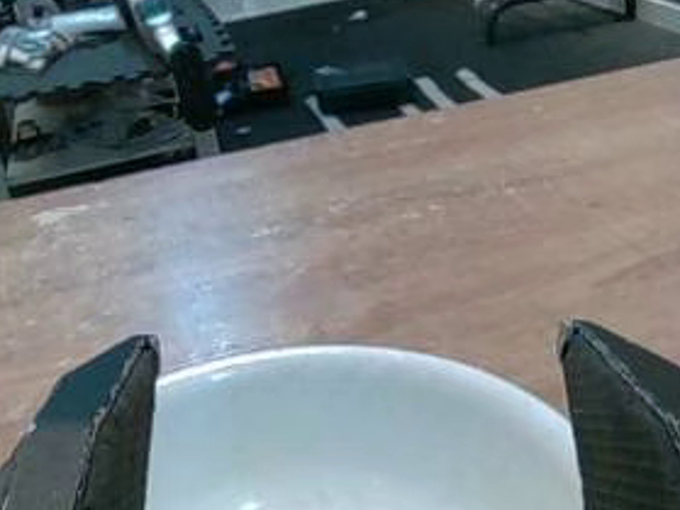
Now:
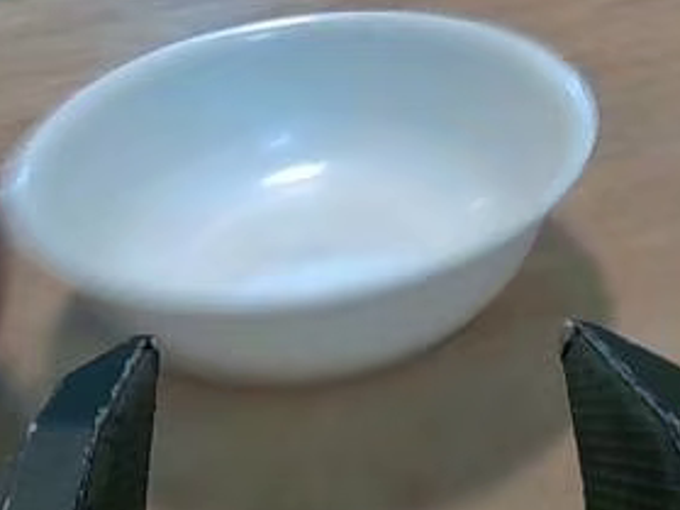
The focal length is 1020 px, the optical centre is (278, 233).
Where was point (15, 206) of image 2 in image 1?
out of view
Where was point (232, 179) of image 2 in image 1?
out of view
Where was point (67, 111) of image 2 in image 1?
hidden
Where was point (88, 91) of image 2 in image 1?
hidden
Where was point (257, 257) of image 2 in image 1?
out of view
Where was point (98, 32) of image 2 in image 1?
[58, 303]
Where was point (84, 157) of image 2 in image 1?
out of view
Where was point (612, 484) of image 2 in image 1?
on the gripper
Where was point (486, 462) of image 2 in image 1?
out of view
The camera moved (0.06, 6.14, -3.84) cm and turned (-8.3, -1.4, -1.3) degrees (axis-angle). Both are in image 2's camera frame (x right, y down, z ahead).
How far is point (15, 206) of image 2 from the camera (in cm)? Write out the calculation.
Same point in image 1: out of view, so can't triangulate
Depth: about 25.5 cm
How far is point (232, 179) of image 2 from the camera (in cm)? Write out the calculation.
Same point in image 1: out of view, so can't triangulate
Depth: about 32.0 cm
